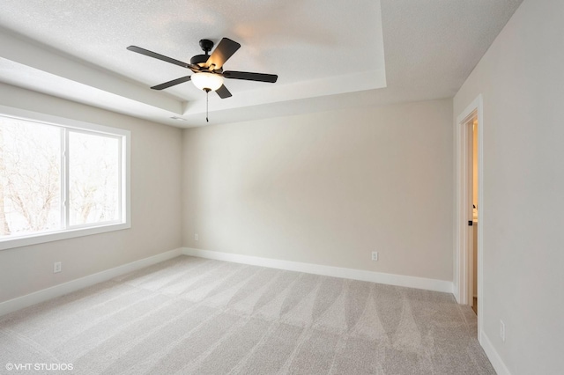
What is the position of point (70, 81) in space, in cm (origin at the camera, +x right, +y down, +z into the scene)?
(-223, -112, 262)

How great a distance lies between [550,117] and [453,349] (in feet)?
6.18

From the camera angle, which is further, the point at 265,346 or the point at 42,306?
the point at 42,306

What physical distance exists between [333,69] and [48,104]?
11.3 feet

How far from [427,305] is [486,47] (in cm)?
259

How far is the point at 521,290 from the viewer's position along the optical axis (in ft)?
4.93

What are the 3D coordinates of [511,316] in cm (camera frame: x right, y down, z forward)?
(149, 84, 162)

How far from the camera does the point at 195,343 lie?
2.18 m

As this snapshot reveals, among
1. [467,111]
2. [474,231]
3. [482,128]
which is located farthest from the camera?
[474,231]

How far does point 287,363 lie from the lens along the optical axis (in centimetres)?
193

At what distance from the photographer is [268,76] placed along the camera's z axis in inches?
85.5

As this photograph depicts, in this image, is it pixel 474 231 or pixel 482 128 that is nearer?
pixel 482 128

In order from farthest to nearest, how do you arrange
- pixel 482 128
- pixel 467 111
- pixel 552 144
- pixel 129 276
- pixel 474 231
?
pixel 129 276 → pixel 474 231 → pixel 467 111 → pixel 482 128 → pixel 552 144

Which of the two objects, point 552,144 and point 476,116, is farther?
point 476,116

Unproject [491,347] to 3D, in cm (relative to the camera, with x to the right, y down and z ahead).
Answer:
(161, 123, 192)

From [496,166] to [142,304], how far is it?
3698 mm

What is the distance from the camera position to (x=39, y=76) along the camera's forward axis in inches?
98.1

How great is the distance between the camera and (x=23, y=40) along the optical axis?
2.24 metres

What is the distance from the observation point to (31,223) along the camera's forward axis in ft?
9.86

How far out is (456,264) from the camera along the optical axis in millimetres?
2951

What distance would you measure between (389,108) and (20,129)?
15.0 ft

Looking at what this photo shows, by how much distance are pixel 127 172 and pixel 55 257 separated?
57.0 inches

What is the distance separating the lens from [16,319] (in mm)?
2553
